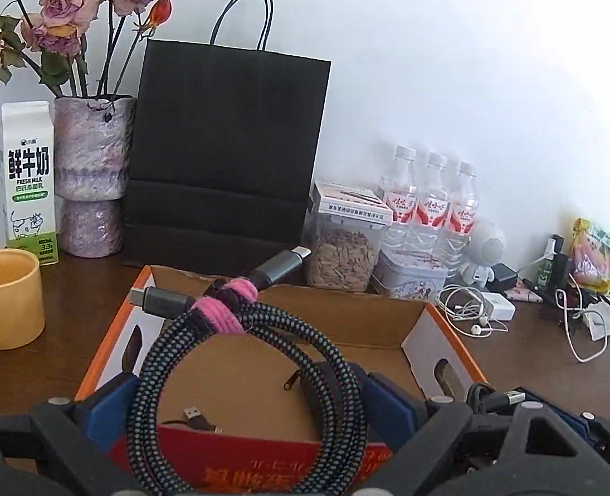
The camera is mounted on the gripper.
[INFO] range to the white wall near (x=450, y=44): 0.632 metres
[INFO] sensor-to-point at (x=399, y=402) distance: 0.120 metres
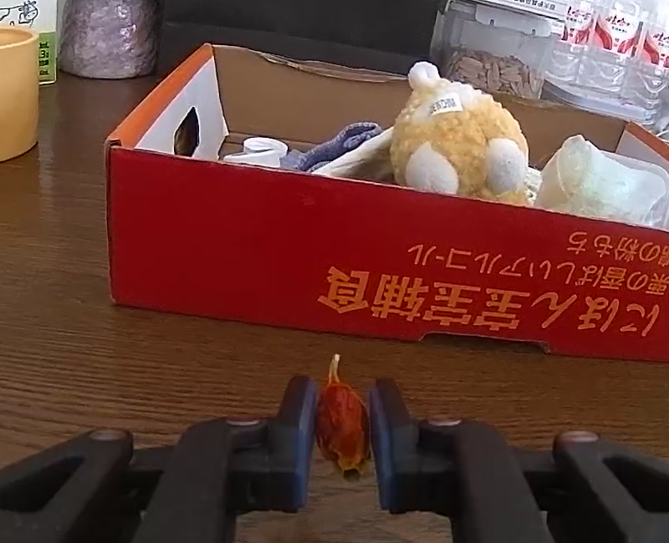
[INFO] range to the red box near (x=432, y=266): 0.239 metres
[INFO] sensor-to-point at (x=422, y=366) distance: 0.249 metres
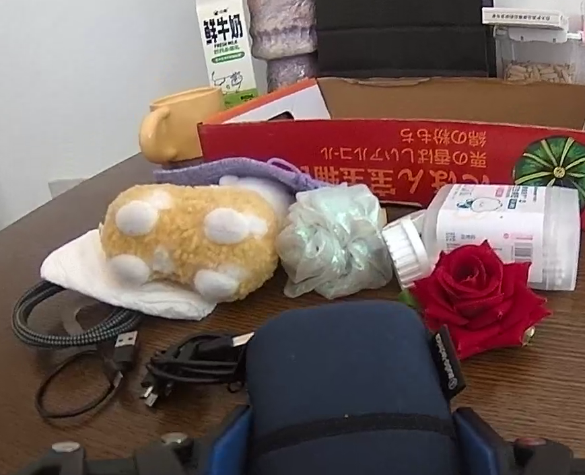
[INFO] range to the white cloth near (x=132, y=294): 0.272 metres
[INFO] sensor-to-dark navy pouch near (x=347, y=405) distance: 0.117 metres
